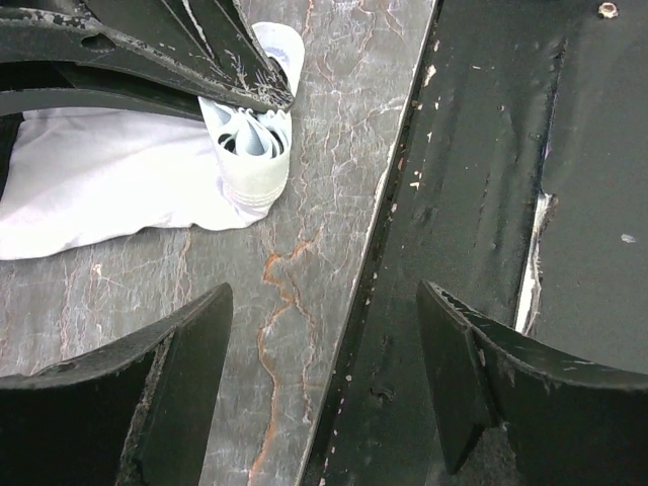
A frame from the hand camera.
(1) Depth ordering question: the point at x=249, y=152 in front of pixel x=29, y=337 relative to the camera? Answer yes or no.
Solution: yes
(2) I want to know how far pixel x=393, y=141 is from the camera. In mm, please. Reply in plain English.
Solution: Pixel x=393, y=141 is at a depth of 190 millimeters.
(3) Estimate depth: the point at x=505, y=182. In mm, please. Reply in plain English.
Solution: In camera coordinates, the point at x=505, y=182 has a depth of 175 millimeters.
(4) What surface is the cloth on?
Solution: A grey, marble-look surface with veins
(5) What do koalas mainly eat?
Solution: Eucalyptus leaves
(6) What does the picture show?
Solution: It shows black gripper parts around a folded white cloth on a grey veined surface, beside a worn black area.
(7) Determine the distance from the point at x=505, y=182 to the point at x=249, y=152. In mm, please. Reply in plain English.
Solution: The Euclidean distance from the point at x=505, y=182 to the point at x=249, y=152 measures 111 millimeters.
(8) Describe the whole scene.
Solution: A piece of white fabric, bunched or rolled at one end, lies at the upper left with a worn black gripper-like part over it. The surface beneath is grey with pale and rusty-orange veins, and to the right is a scuffed black area with a torn seam. Two dark gripper fingers reach in from the bottom corners.
